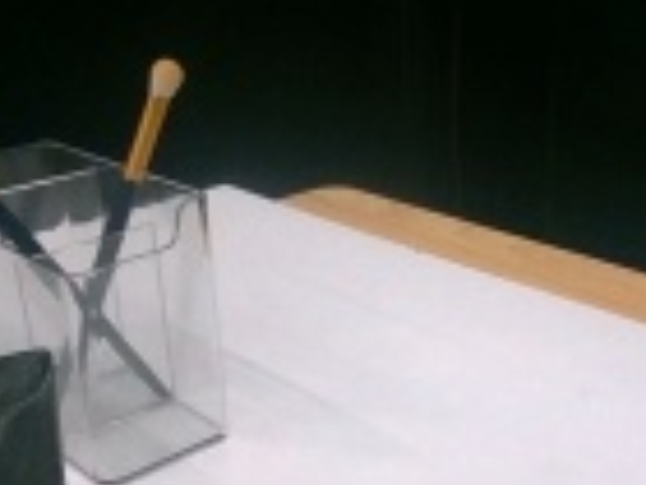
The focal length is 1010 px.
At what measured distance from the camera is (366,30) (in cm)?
163.5

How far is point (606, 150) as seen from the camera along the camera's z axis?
163.2 cm

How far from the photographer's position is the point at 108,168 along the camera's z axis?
0.423 meters

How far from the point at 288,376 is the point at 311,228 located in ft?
0.682

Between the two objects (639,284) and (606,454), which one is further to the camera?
(639,284)

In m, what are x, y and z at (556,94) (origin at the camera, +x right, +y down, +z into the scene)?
(0.375, -0.233, 1.636)

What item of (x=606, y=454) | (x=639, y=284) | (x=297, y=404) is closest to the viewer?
(x=606, y=454)

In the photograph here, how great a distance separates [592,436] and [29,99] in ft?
3.526

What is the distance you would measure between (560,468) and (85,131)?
1115 mm

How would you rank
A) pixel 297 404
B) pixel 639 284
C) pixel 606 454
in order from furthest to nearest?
1. pixel 639 284
2. pixel 297 404
3. pixel 606 454

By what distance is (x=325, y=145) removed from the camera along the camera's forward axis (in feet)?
5.417

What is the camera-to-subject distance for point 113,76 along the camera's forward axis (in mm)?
1393

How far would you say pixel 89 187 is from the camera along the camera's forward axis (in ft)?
1.406

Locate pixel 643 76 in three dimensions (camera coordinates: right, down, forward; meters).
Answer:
(0.497, -0.254, 1.578)

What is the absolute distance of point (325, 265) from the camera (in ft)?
1.909

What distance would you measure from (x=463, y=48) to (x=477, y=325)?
1.227 meters

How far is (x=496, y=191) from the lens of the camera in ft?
5.636

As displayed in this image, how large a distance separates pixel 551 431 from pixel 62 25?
1087mm

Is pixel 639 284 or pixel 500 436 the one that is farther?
pixel 639 284

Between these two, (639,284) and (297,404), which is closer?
(297,404)

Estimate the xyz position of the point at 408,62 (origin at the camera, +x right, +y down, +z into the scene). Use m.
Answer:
(0.134, -0.276, 1.595)

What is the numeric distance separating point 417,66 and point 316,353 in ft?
3.915

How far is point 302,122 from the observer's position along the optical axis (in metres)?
1.614
